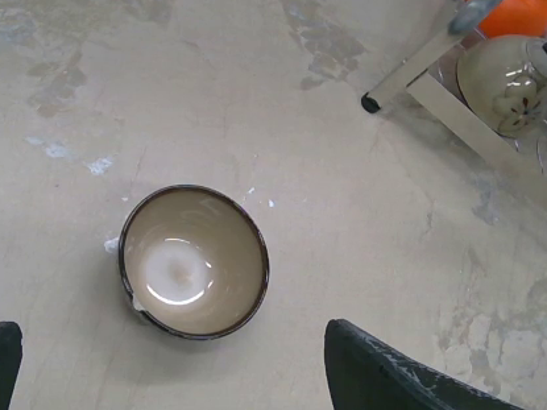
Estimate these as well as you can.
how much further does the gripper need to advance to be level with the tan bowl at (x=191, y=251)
About 19.2 cm.

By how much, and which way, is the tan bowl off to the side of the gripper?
Right by 0.3 cm.

